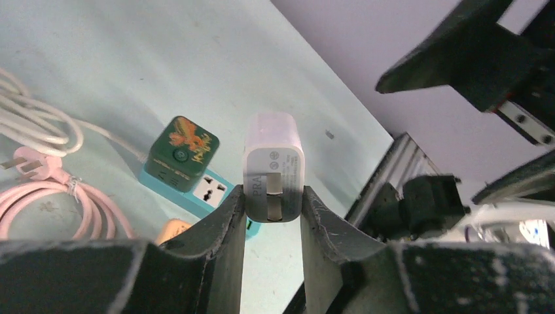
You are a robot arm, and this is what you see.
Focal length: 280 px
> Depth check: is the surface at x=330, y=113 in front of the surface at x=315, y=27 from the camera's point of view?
yes
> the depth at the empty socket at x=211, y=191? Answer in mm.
348
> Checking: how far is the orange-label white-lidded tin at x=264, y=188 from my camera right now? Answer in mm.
not in the image
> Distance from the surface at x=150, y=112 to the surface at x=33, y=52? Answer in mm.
147
